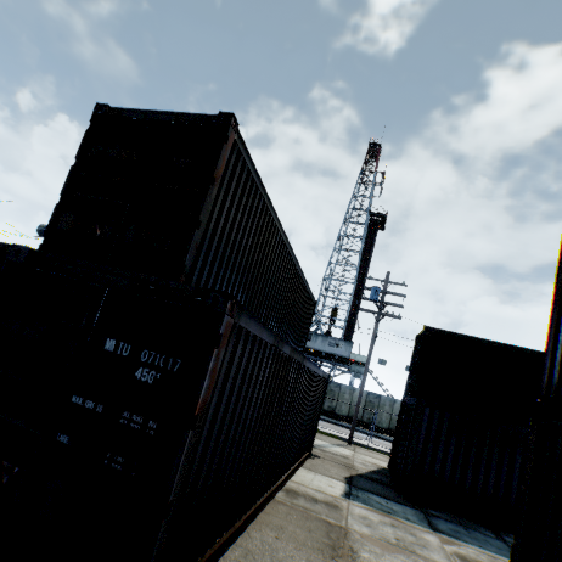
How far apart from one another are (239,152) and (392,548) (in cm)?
768

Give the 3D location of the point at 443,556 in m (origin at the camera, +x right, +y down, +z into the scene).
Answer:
(3.13, 5.37, 7.67)

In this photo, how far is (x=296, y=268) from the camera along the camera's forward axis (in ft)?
40.5

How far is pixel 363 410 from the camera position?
3657cm

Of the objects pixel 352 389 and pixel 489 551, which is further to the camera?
pixel 352 389

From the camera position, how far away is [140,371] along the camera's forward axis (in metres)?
3.41

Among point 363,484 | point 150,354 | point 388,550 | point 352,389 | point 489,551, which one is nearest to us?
point 150,354

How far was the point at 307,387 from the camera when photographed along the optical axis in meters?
9.83

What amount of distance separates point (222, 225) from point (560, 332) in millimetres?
5503

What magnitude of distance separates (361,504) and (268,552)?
502cm

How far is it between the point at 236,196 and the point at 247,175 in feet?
1.91

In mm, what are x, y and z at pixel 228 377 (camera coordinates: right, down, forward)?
(-562, 992, 3938)

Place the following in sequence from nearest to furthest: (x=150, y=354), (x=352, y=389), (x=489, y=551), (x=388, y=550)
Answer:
1. (x=150, y=354)
2. (x=388, y=550)
3. (x=489, y=551)
4. (x=352, y=389)

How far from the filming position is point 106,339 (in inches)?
140

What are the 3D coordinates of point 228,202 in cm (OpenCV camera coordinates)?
(-92, -132, 652)

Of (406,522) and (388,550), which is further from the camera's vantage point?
(406,522)

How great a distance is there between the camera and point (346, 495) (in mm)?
10027

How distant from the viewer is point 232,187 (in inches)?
259

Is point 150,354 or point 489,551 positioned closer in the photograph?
point 150,354

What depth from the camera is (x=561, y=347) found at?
6106mm

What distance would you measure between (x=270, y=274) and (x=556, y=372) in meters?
5.92

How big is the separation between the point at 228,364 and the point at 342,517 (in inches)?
243

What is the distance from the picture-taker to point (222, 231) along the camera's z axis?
6.56 metres
